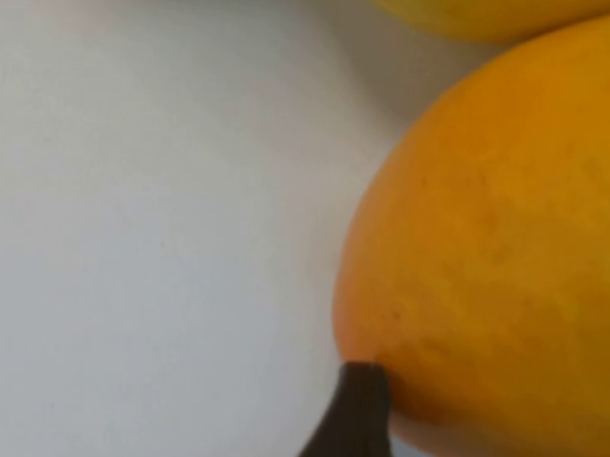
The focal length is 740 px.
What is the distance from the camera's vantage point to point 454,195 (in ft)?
0.320

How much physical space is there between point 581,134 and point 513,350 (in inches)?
1.09

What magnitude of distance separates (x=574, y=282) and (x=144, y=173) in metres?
0.104

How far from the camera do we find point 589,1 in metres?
0.105

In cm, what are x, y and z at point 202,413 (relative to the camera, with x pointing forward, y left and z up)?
(18.1, 2.5, -4.5)

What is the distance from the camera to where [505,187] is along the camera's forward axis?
9.1 cm

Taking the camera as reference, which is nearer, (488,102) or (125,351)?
(488,102)

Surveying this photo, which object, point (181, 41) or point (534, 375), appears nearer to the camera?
point (534, 375)

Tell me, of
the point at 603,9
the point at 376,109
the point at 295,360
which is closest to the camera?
the point at 603,9

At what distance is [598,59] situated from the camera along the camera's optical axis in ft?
0.299

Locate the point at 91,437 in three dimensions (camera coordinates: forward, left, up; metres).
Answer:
(0.192, 0.054, -0.054)

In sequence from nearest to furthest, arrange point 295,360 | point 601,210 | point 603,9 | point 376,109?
point 601,210 < point 603,9 < point 376,109 < point 295,360

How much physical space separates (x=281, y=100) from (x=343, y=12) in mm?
21

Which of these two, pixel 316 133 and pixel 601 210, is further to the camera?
pixel 316 133

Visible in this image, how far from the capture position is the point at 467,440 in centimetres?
10.6

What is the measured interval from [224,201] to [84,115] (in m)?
0.035

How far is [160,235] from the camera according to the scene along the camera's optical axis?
0.168m

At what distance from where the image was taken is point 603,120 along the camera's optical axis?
86 mm

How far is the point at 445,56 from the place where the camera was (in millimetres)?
141

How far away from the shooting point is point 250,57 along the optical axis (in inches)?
5.91

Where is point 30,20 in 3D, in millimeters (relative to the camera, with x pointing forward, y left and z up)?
(160, 57, 43)

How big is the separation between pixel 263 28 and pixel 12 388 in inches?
4.45
